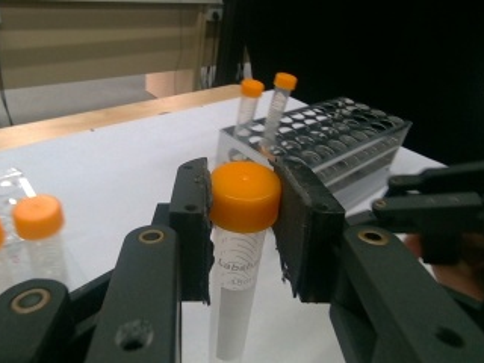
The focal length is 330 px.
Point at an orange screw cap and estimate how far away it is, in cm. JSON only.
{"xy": [38, 220], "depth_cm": 14.4}
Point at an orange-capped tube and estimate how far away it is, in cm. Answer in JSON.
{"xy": [245, 185], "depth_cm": 10.3}
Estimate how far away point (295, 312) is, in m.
0.26
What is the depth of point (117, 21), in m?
1.51
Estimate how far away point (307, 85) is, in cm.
134.1
